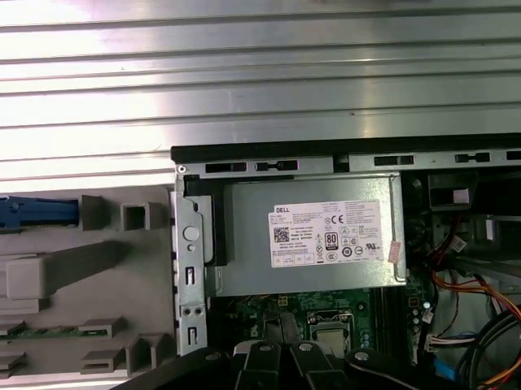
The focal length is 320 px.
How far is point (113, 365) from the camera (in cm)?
33.8
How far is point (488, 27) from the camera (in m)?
0.392
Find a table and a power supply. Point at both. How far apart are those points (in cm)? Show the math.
Table: at (260, 80), depth ≈ 38.4 cm
Power supply: at (302, 236), depth ≈ 21.9 cm
Difference across the image ≈ 16.9 cm
Depth difference = 38.4 - 21.9 = 16.5 cm
Distance = √(difference across the image² + depth difference²) = √(16.9² + 16.5²) = 23.6 cm
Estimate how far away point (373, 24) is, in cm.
38.9
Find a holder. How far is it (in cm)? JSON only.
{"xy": [26, 279], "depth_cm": 22.7}
